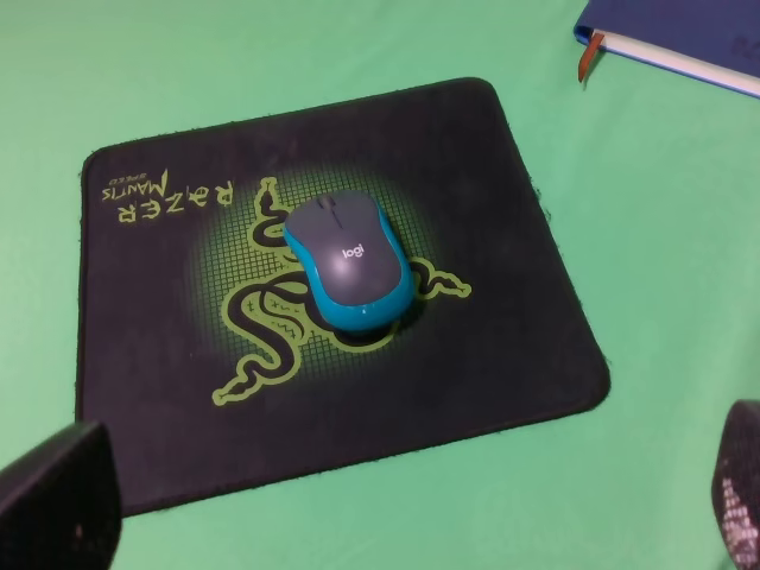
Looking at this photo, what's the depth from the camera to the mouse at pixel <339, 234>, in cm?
37.3 centimeters

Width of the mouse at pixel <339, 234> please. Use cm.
5.1 centimeters

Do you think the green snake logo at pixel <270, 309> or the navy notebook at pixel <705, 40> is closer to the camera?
the green snake logo

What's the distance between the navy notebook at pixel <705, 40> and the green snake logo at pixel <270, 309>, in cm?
31.8 centimeters

